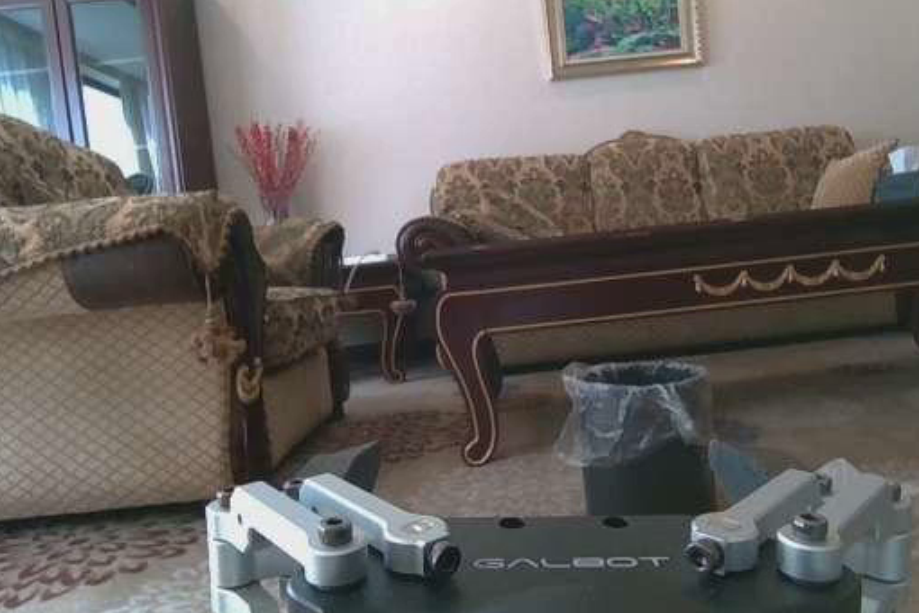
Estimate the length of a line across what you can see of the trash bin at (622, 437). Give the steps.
Physical size ≈ 25.2 cm
Edge pixels: (557, 439), (710, 436)
Size in the image = √((710 − 557)² + (439 − 436)²) = 153 px
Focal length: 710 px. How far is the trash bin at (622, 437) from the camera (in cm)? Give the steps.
Distance from the camera = focal length × physical size / size in the image = 710 × 25.2 / 153 = 116.9 cm
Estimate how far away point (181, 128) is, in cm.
334.6
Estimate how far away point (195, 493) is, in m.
1.442
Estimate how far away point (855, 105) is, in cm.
373.5
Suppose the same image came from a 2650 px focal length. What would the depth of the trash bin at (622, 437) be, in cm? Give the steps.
Distance from the camera = focal length × physical size / size in the image = 2650 × 25.2 / 153 = 436.5 cm
